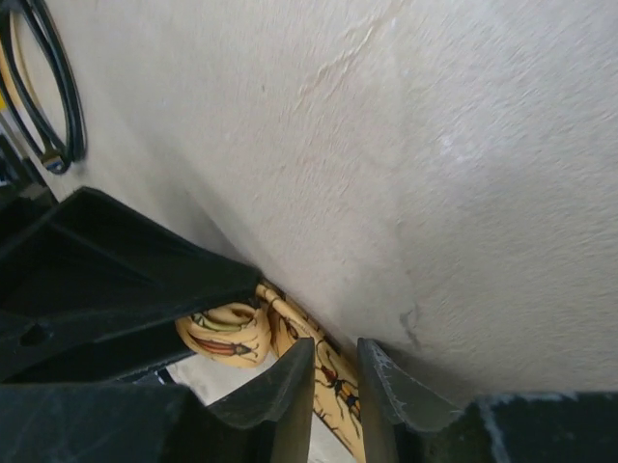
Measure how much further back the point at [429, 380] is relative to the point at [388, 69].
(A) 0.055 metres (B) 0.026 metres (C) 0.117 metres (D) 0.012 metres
B
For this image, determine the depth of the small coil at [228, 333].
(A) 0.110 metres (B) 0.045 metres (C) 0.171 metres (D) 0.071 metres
C
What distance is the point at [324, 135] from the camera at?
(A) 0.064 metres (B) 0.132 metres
B
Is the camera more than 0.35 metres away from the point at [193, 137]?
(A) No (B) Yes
A
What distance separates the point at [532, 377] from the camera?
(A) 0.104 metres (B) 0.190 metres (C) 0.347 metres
A
